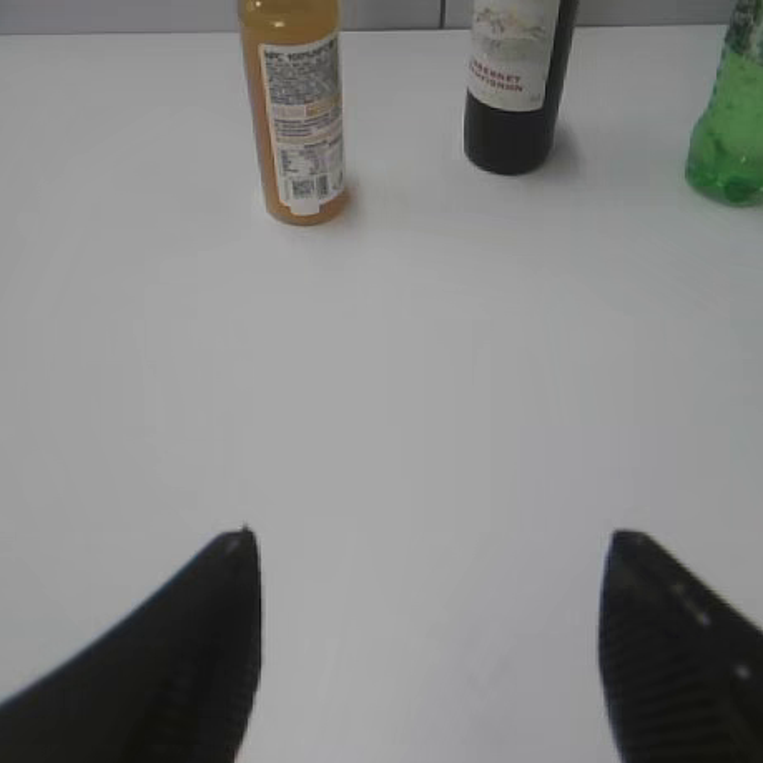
How far are the fingers' ends from the wine bottle @ (x=522, y=37) (m)? Answer in JSON.
Answer: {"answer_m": 0.412}
